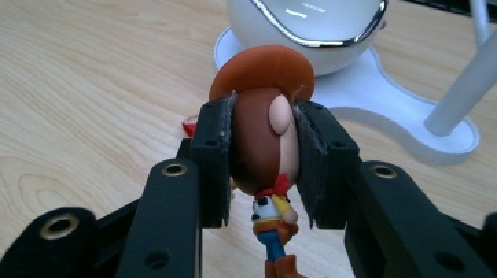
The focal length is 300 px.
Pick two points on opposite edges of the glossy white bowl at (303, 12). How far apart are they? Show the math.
Actual size ≈ 12.1 cm
Edges: (229, 12), (383, 12)
Size in pixels = 383 - 229 = 154 px
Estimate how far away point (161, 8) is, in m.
0.399
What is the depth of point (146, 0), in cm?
41.4
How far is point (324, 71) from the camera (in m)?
0.253
